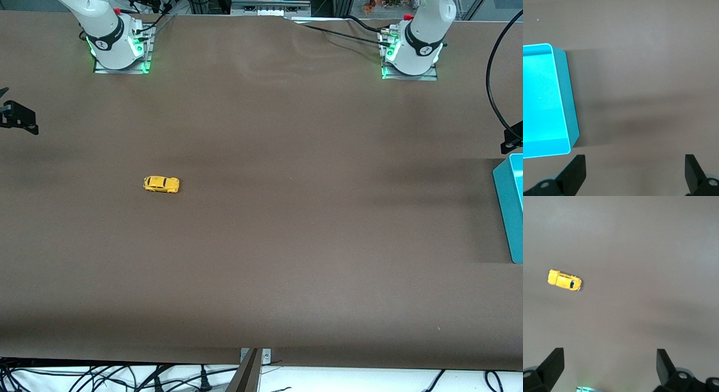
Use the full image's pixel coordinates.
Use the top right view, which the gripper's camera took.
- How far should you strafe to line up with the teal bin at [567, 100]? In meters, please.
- left: 0.233 m
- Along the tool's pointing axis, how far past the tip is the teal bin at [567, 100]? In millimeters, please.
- 350 mm
